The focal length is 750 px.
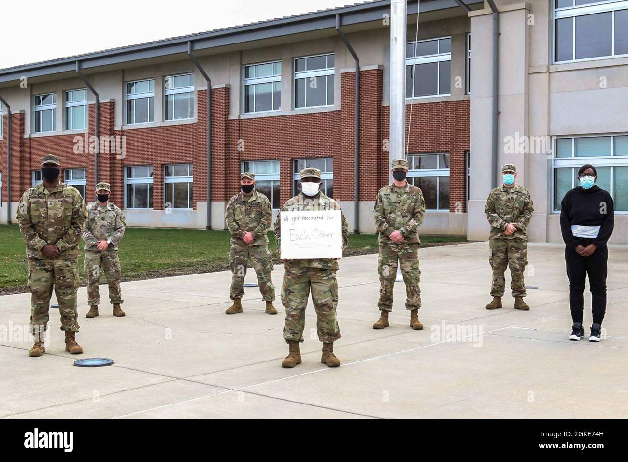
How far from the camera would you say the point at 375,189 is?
29609mm

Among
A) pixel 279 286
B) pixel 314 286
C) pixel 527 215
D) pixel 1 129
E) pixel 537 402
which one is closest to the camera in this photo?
pixel 537 402

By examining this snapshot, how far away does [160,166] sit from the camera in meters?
37.0

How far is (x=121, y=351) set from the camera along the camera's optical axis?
27.5ft

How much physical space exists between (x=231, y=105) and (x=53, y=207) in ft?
88.2

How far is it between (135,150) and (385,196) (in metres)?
30.1

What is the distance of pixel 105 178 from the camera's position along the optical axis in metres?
39.0

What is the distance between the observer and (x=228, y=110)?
34.5 meters

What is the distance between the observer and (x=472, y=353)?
316 inches

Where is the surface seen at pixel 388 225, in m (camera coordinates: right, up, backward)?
(0.96, 0.07, -9.76)

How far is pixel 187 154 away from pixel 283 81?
6.46 metres

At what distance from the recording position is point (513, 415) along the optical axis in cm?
563

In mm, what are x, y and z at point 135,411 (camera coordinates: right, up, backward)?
(-1380, -1399, -5848)

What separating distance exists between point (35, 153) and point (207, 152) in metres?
13.5

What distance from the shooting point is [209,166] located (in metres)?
34.7

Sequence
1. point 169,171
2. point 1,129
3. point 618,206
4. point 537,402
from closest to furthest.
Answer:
point 537,402
point 618,206
point 169,171
point 1,129

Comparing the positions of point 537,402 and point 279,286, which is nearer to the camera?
point 537,402

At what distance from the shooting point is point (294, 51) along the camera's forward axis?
1264 inches

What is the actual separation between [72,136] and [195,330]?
33.5 metres

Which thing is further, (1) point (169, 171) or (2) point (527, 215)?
(1) point (169, 171)

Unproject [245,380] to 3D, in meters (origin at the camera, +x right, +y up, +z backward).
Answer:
(-0.63, -1.37, -6.91)

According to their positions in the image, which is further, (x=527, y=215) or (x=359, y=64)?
(x=359, y=64)

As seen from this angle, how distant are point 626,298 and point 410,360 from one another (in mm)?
5828
